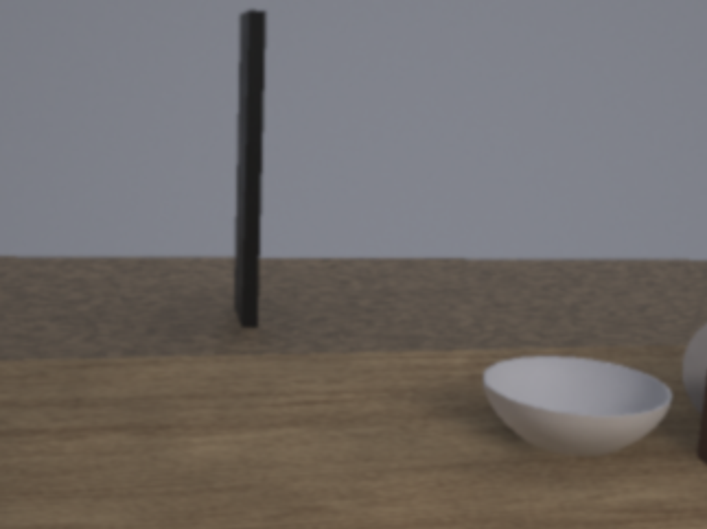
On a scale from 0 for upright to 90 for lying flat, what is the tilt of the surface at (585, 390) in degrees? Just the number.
39

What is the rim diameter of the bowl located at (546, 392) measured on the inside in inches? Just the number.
3.4

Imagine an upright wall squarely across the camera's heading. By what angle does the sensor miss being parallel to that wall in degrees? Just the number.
11

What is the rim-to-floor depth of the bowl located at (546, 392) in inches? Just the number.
0.9

